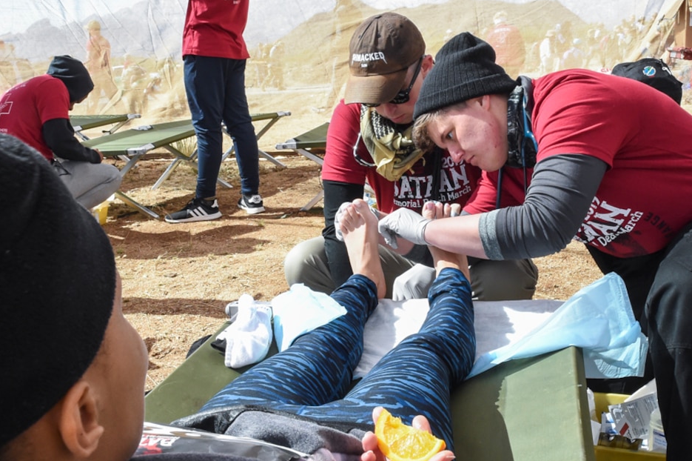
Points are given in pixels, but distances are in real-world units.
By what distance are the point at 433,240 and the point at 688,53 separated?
5.21m

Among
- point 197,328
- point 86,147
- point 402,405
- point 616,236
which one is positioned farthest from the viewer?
point 86,147

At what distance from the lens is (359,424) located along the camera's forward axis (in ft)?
5.12

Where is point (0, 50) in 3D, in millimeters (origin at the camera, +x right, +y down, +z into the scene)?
(-4209, -2189, 9688)

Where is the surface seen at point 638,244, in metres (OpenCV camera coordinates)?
(0.80, 0.04, 2.05)

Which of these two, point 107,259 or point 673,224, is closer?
point 107,259

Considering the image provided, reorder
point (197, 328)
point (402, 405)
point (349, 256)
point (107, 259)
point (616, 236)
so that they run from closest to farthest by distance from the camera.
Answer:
1. point (107, 259)
2. point (402, 405)
3. point (616, 236)
4. point (349, 256)
5. point (197, 328)

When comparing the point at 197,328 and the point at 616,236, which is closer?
the point at 616,236

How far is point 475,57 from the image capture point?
2.04m

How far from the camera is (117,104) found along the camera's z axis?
9.74 meters

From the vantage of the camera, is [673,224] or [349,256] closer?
[673,224]

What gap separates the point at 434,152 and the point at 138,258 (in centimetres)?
295

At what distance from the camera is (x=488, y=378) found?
2.15 m

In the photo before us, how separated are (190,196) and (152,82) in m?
3.34

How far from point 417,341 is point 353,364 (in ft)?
0.81

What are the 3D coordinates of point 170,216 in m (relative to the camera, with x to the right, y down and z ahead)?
(-1.36, -0.10, 6.02)

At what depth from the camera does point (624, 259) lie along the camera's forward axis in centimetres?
219

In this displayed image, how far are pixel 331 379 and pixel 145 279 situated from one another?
2.91 m

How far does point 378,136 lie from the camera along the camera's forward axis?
2727 millimetres

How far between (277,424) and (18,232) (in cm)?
84

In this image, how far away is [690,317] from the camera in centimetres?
171

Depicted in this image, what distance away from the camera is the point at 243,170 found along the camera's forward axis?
19.4ft

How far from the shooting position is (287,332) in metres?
2.39
